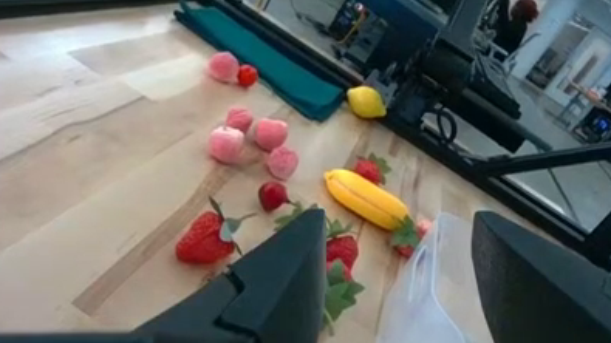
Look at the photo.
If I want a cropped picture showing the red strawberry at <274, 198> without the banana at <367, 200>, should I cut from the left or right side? right
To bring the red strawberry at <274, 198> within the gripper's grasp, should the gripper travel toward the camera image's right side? no
